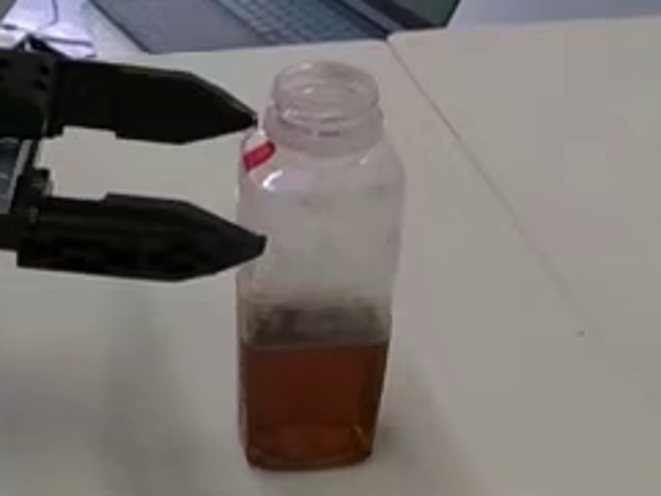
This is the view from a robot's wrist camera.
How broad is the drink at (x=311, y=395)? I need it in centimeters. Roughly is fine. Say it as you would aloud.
five centimetres
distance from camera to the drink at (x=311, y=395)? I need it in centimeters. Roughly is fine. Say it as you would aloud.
thirty-nine centimetres
